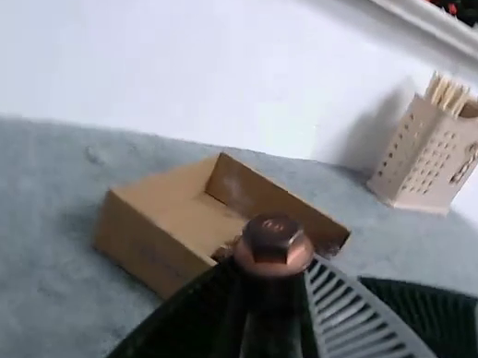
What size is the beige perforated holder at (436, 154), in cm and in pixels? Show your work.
True size ≈ 19.6 cm
Edge pixels: (395, 206), (469, 95)
Size in the image = √((469 - 395)² + (206 - 95)²) = 133 px
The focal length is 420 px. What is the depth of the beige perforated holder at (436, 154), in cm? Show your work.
Distance from the camera = focal length · true size / size in the image = 420 · 19.6 / 133 = 61.9 cm
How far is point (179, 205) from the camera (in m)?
0.384
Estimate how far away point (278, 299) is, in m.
0.115
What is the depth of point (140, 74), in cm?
45.3
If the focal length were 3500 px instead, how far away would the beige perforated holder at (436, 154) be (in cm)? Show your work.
Distance from the camera = focal length · true size / size in the image = 3500 · 19.6 / 133 = 515.8 cm
